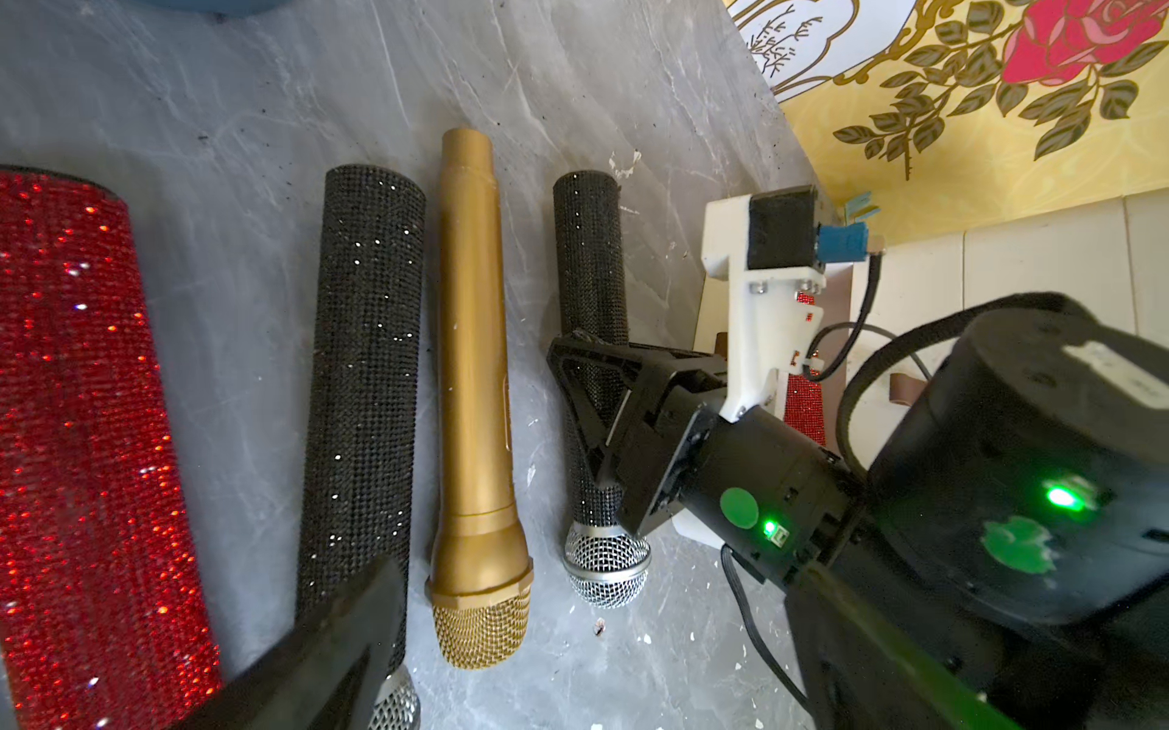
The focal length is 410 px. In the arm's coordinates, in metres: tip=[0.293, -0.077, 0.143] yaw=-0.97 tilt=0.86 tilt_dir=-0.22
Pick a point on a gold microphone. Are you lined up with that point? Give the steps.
Gold microphone: pixel (481, 564)
Where the gripper would land if lowered vertically: (410, 483)
Gap right in the picture ~ 0.018 m
Gap up in the picture ~ -0.030 m
Picture right, in the arm's axes = (cos(yaw), sin(yaw)) = (cos(-0.97), sin(-0.97)) = (0.565, -0.825)
Picture up, in the arm's axes = (-sin(yaw), cos(yaw)) = (0.825, 0.565)
Move = gap right * picture right + gap up * picture up = 0.018 * (0.565, -0.825) + (-0.030) * (0.825, 0.565) = (-0.015, -0.032) m
Goal = tip + move = (0.293, -0.077) + (-0.015, -0.032) = (0.278, -0.109) m
Distance to move = sqrt((-0.015)**2 + (-0.032)**2) = 0.035 m
Lined up (within 0.02 m)? 0.035 >= 0.02, so no
